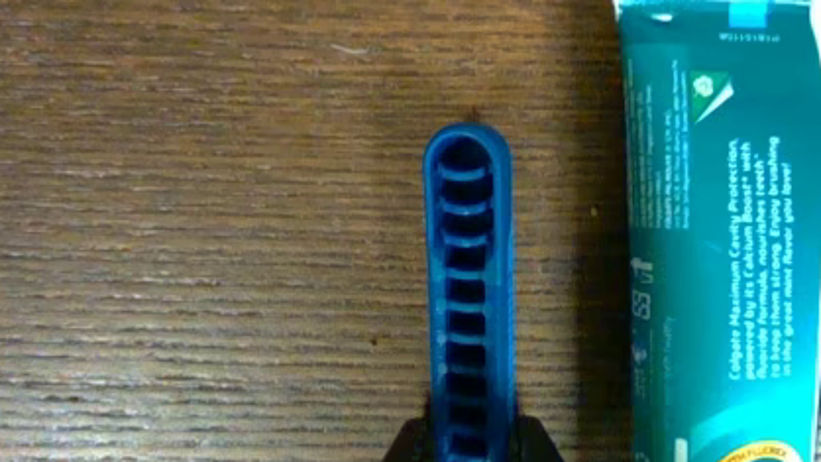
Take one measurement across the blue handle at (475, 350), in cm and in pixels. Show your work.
Physical span ≈ 1.2 cm
Endpoints: (431, 352), (514, 349)
Span in pixels = √((514 - 431)² + (352 - 349)²) = 83 px
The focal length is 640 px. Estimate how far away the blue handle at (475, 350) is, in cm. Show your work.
Distance from the camera = focal length · physical span / span in pixels = 640 · 1.2 / 83 = 9.3 cm
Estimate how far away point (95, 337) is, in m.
0.10
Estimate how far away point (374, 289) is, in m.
0.10
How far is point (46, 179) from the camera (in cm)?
9.2
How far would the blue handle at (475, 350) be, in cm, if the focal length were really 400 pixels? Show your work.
Distance from the camera = focal length · physical span / span in pixels = 400 · 1.2 / 83 = 5.8 cm
